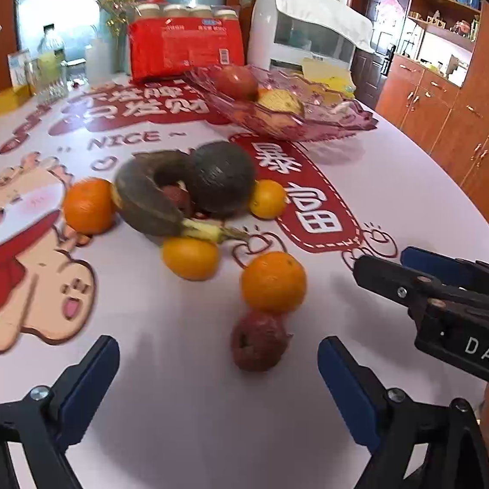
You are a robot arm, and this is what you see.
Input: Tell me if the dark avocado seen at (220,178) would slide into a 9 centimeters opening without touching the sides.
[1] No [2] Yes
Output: 2
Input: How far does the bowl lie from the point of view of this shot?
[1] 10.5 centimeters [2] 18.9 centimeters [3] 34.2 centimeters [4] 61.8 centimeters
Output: 3
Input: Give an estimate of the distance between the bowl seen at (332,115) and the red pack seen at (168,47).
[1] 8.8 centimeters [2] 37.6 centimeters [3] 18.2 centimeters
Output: 2
